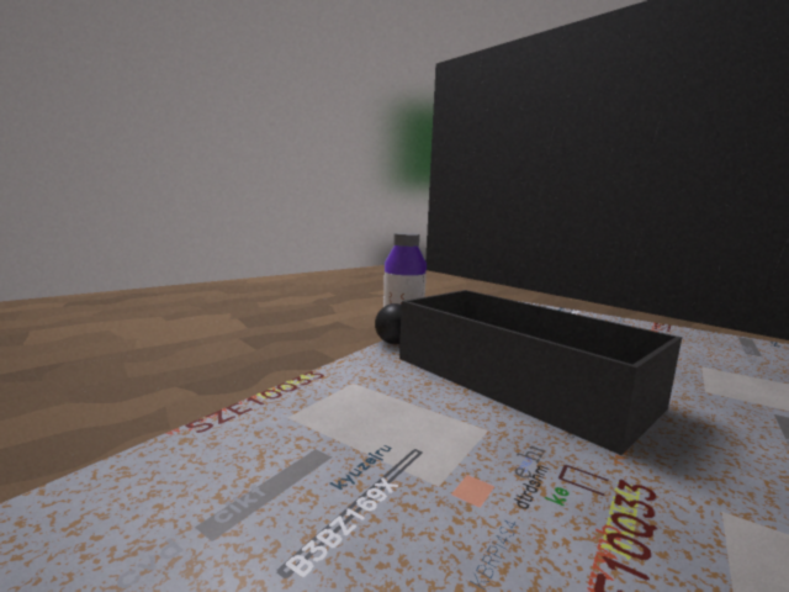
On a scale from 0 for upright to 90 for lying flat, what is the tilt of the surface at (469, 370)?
Approx. 0 deg
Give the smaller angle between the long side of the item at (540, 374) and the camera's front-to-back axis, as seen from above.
Approx. 43 deg
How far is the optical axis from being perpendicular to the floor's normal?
Approx. 13 deg
